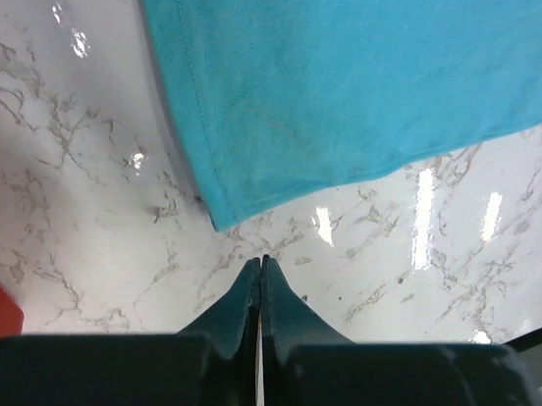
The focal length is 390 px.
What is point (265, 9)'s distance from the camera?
0.461 ft

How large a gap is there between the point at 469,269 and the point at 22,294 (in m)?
0.28

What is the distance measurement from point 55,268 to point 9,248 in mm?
21

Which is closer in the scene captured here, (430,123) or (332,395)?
(332,395)

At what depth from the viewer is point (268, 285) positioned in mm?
110

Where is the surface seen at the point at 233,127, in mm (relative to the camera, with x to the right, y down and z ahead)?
(-16, -31, 161)

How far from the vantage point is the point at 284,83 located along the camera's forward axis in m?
0.16

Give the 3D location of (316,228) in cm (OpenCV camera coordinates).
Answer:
(2.5, 1.4, 21.2)

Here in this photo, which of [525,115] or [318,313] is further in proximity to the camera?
[318,313]

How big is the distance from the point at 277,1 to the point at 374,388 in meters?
0.14

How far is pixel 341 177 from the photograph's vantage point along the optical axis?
0.638 feet

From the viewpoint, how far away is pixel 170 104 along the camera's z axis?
149 millimetres

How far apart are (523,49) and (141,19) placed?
172mm

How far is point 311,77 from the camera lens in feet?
0.52

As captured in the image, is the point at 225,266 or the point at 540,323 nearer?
the point at 225,266

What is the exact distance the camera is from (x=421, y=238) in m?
0.24

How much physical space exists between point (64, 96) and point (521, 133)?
0.754ft

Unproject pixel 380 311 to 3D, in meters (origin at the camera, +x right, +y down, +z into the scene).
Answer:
(0.079, 0.079, 0.277)

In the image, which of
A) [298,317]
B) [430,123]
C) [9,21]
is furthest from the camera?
[430,123]

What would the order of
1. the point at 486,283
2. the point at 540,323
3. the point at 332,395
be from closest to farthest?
the point at 332,395, the point at 486,283, the point at 540,323

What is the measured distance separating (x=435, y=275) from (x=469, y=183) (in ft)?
0.25

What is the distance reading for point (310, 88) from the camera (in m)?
0.16

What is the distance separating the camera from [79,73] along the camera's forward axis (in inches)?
5.30
